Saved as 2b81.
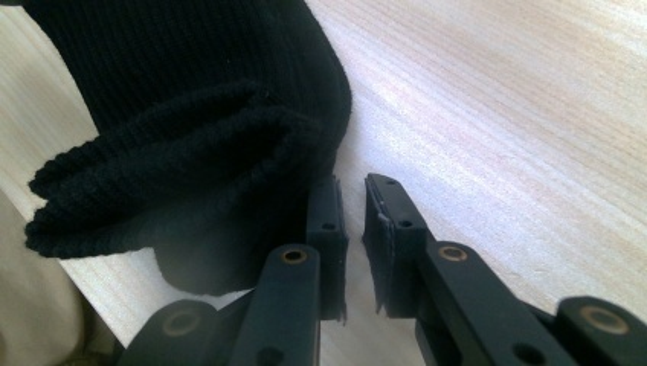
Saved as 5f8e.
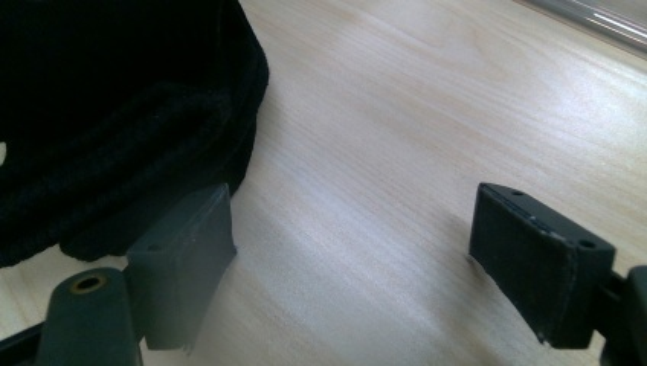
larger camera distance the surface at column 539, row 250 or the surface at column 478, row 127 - The surface at column 478, row 127.
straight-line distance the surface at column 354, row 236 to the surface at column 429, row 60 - 3.4 inches.
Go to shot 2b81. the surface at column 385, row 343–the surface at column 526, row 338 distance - 2.6 inches.
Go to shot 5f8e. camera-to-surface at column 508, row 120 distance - 5.1 inches.
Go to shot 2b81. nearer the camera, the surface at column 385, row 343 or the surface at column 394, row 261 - The surface at column 394, row 261.
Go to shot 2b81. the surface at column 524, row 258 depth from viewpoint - 4.0 inches.
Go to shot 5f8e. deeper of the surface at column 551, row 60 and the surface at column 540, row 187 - The surface at column 551, row 60.
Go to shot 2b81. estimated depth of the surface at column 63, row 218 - 3.3 inches.
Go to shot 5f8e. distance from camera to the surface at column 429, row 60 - 5.6 inches.
